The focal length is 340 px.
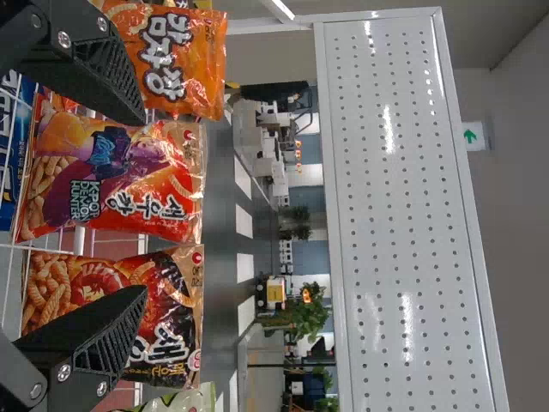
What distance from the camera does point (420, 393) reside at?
0.390 metres

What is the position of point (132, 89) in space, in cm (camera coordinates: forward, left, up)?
(13.9, 6.0, 4.7)

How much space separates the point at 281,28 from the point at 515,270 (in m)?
2.169

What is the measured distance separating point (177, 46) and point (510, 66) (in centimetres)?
243.5

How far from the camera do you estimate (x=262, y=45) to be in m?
2.130

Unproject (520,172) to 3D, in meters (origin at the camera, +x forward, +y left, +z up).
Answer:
(2.022, -1.460, 0.188)

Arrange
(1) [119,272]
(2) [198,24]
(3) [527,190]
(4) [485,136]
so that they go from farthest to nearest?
(4) [485,136] > (3) [527,190] > (2) [198,24] > (1) [119,272]

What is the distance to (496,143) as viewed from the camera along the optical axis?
2.243 meters

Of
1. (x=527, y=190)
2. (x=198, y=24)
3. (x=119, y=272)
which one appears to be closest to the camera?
(x=119, y=272)

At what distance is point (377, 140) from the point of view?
1.509 ft

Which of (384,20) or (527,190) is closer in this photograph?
(384,20)

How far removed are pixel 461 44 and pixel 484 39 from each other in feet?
0.398

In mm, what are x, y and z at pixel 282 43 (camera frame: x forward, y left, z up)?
(2106, -26, 1008)

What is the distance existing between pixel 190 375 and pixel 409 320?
0.269 meters

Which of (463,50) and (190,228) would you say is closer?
(190,228)

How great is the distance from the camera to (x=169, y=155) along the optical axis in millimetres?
423

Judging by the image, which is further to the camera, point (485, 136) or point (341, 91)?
point (485, 136)

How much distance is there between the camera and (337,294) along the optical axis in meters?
0.421

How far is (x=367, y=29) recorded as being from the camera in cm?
49.6

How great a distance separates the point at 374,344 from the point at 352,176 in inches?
8.37

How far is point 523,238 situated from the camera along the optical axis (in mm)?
1962

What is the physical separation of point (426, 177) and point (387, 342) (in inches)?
8.54

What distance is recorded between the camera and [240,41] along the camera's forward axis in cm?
208.2
